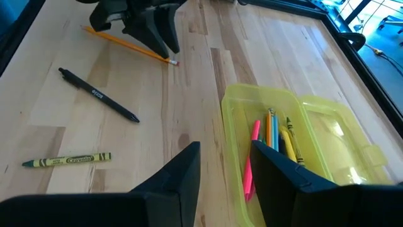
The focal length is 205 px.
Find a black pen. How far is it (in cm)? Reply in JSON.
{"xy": [98, 95], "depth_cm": 29.6}
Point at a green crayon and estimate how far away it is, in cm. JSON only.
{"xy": [66, 160], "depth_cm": 24.0}
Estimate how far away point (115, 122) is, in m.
0.286
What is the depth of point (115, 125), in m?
0.284
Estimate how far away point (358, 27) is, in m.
3.081
